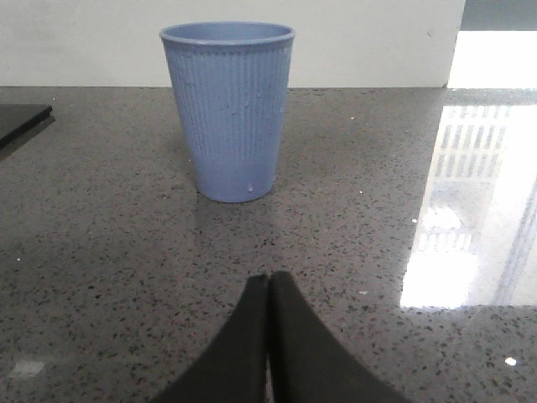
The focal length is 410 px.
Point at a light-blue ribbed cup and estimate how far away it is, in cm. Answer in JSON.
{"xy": [228, 109], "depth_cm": 23.9}
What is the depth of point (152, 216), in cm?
26.7
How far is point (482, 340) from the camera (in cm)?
18.1
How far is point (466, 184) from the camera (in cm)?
30.8
